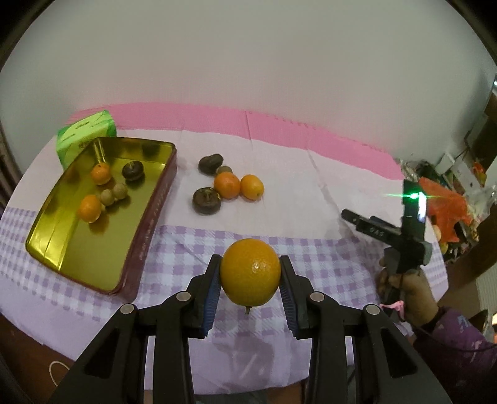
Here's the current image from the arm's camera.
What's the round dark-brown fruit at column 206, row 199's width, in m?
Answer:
Close to 0.041m.
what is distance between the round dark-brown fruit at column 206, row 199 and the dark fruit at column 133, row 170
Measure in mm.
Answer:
Roughly 132mm in a straight line.
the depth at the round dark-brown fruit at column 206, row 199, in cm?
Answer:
Somewhere near 26.0cm.
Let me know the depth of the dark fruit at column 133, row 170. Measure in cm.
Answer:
About 25.8cm from the camera.
